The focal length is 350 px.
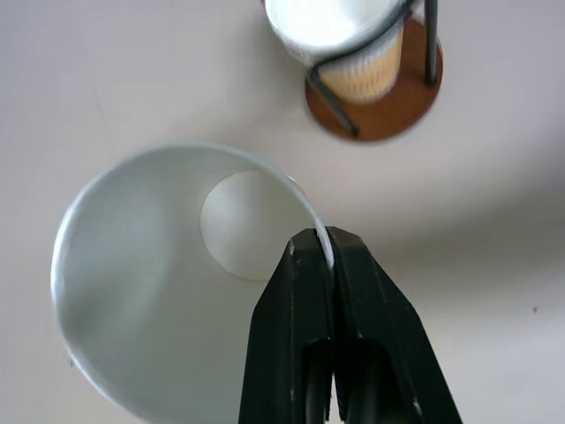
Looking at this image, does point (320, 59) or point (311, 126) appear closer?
point (320, 59)

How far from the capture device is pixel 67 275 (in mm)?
83

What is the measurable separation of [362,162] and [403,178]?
1.26 inches

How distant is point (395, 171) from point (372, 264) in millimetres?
198

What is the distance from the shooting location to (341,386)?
67 mm

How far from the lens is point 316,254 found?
74mm

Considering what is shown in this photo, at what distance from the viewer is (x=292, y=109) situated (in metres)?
0.28

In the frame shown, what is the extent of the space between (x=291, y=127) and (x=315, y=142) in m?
0.02

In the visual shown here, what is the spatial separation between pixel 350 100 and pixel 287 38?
0.09m

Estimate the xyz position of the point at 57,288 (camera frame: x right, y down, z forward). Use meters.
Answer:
(-0.053, 0.018, 0.081)

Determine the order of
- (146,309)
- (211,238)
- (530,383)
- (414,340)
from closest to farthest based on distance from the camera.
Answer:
(414,340) → (146,309) → (211,238) → (530,383)

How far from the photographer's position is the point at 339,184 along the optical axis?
0.27m

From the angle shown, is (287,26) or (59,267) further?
(287,26)

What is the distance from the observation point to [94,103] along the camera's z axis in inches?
13.92

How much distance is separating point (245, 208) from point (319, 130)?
147 mm

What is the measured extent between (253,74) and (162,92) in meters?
0.09

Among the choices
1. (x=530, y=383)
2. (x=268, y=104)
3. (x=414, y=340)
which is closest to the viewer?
(x=414, y=340)

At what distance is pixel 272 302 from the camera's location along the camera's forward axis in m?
0.07

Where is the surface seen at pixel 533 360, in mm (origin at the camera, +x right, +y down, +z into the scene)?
(162, 95, 221)

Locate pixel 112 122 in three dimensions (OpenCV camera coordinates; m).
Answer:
(-0.170, -0.091, 0.345)

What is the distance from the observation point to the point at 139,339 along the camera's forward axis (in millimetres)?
97

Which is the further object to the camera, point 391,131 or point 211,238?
point 391,131

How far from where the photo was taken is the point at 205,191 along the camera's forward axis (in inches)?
5.57
